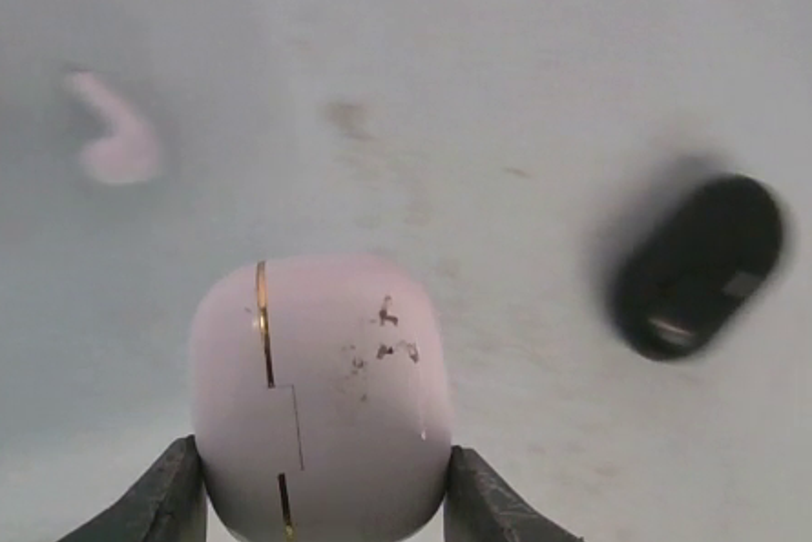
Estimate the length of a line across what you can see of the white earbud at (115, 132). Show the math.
Real size ≈ 2.6 cm
Opposite edges: (108, 85), (124, 183)
Size in pixels = √((124 − 108)² + (183 − 85)²) = 99 px
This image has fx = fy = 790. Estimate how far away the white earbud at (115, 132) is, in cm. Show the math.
Depth = focal length × real size ÷ size in pixels = 790 × 2.6 ÷ 99 = 20.7 cm
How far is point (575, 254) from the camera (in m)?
0.24
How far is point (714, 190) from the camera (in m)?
0.24
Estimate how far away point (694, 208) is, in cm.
23.5
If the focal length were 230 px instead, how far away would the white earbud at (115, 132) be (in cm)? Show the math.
Depth = focal length × real size ÷ size in pixels = 230 × 2.6 ÷ 99 = 6.0 cm
